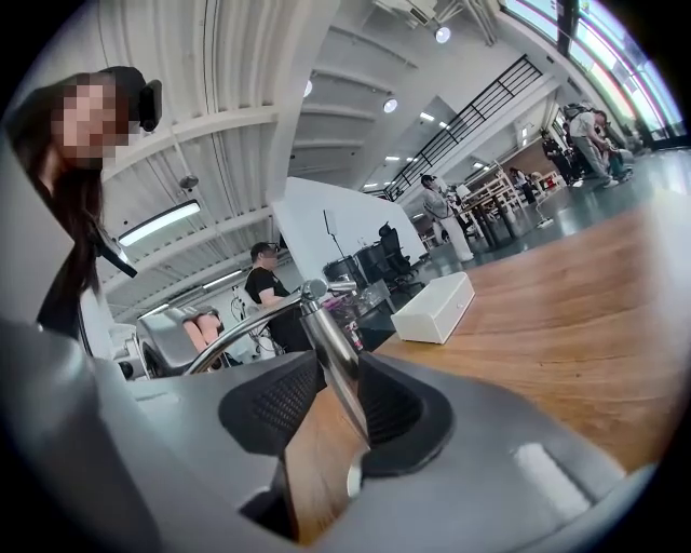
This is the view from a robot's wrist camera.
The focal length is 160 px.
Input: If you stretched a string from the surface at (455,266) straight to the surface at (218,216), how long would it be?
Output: 4329 mm
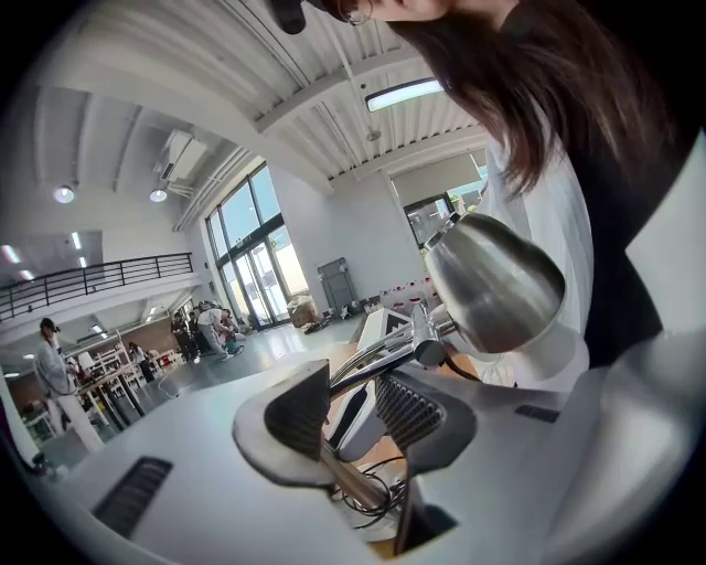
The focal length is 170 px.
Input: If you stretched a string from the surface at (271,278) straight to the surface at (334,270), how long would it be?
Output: 2229 mm
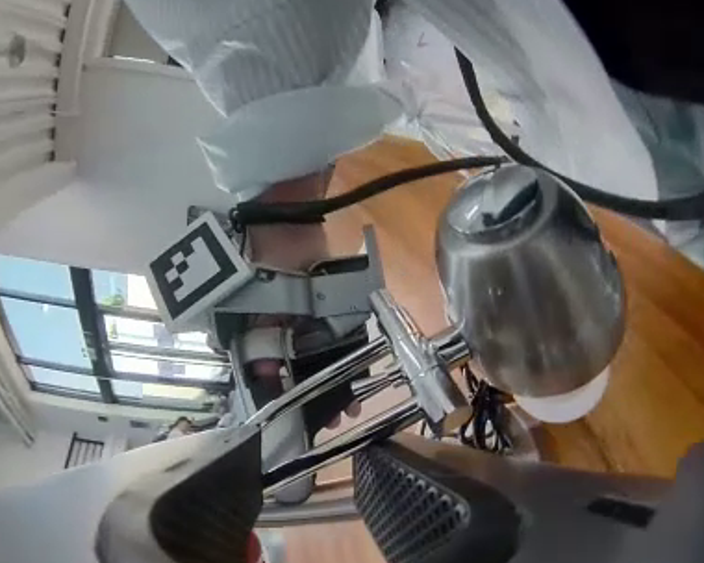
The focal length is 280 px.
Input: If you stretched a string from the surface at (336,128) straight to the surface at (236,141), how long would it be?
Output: 63 mm
